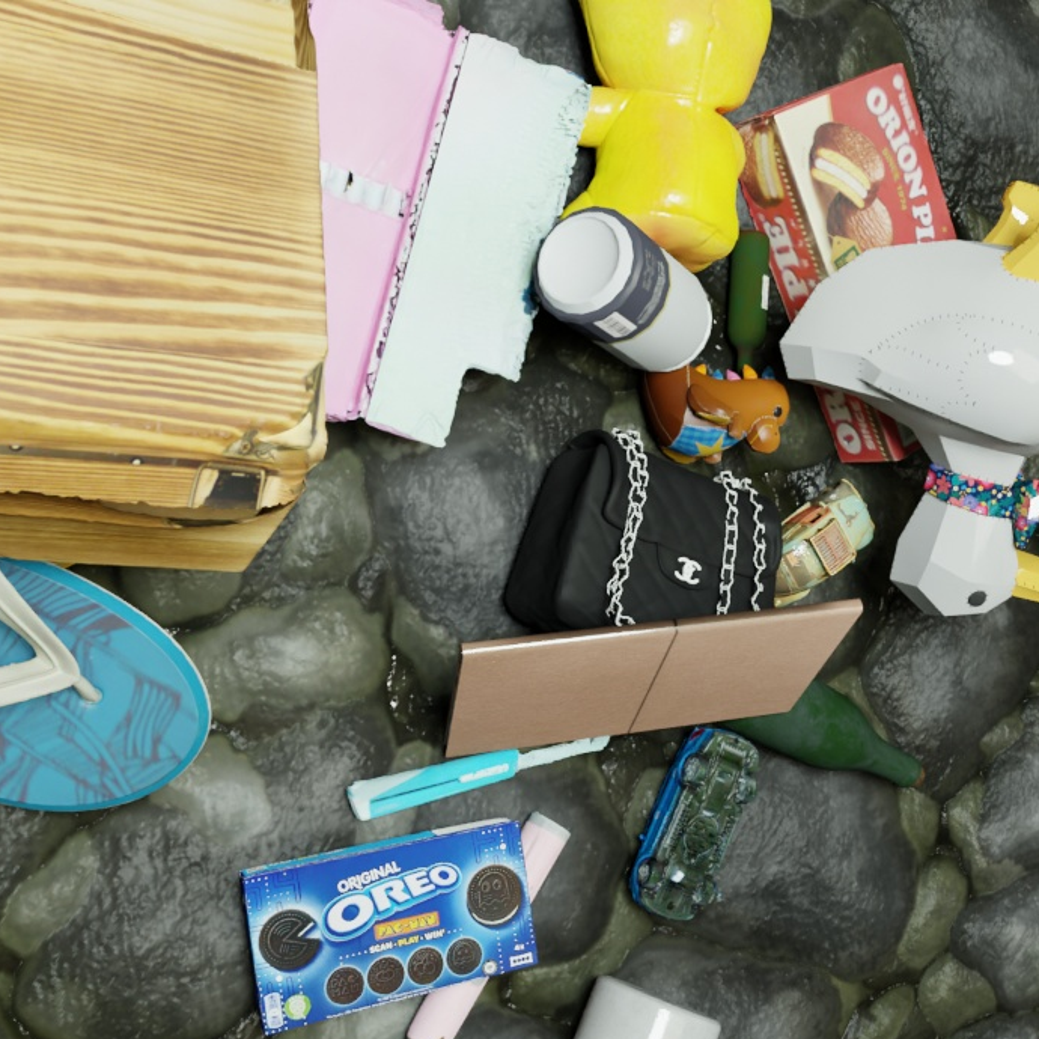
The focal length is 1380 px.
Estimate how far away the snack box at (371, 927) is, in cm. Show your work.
Edge pixels: (250, 953), (529, 893)
Actual size: about 15.4 cm
Apparent size = sqrt((529 - 250)^2 + (953 - 893)^2) = 285 px
Depth = focal length * actual size / apparent size = 1380 * 15.4 / 285 = 74.6 cm
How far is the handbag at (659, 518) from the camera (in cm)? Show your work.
Edge pixels: (519, 538), (782, 537)
Actual size: about 15.3 cm
Apparent size = sqrt((782 - 519)^2 + (538 - 537)^2) = 263 px
Depth = focal length * actual size / apparent size = 1380 * 15.3 / 263 = 80.3 cm
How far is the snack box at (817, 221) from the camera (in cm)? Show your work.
Edge pixels: (801, 97), (912, 449)
Actual size: about 24.3 cm
Apparent size = sqrt((912 - 801)^2 + (449 - 97)^2) = 369 px
Depth = focal length * actual size / apparent size = 1380 * 24.3 / 369 = 90.9 cm
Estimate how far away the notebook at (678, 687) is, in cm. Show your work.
Edge pixels: (452, 695), (837, 648)
Actual size: about 21.1 cm
Apparent size = sqrt((837 - 452)^2 + (695 - 648)^2) = 388 px
Depth = focal length * actual size / apparent size = 1380 * 21.1 / 388 = 75.0 cm
